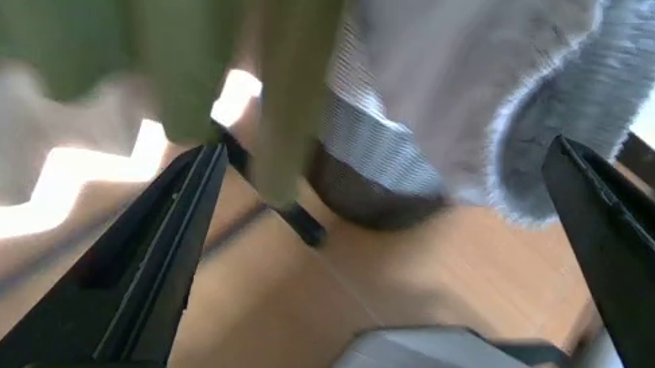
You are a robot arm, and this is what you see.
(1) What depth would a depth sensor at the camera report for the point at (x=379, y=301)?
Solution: 82.4cm
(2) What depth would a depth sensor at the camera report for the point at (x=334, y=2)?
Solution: 32.5cm
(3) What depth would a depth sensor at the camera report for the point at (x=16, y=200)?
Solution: 73.5cm
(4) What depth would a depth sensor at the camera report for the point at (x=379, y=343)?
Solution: 53.8cm
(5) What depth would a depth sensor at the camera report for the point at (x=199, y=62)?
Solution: 39.6cm
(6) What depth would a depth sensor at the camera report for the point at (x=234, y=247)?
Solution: 80.9cm
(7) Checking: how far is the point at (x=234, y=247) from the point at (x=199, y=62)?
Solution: 47.2cm
